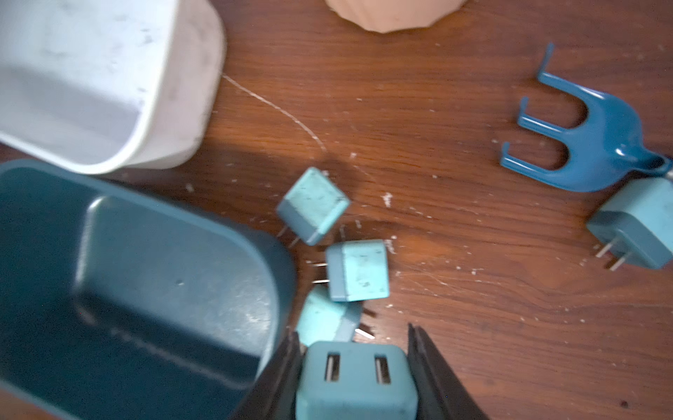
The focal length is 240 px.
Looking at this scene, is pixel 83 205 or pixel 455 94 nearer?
pixel 455 94

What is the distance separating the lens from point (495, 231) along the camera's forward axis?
0.19 m

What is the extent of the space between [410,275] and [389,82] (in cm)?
15.2

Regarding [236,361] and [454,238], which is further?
[236,361]

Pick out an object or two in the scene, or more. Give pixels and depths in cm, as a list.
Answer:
- blue fork (590,145): 17.2 cm
- teal plug (355,386): 7.0 cm

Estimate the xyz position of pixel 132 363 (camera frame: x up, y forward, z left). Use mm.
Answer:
(-130, 216, 192)

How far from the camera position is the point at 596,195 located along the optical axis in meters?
0.18

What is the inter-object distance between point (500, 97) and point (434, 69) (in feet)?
0.18

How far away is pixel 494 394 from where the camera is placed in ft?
0.64

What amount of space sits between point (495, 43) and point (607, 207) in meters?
0.14

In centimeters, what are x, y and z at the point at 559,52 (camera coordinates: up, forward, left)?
(11.2, 17.7, -16.4)

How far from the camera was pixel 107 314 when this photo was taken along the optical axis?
0.784ft

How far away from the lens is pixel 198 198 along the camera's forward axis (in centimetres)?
22.4

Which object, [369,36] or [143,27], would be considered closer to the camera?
[369,36]

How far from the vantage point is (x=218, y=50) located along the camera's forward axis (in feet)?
0.65

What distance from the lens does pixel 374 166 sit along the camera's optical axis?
0.20 metres

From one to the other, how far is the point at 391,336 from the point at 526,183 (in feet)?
0.53

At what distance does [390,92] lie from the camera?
0.20 m
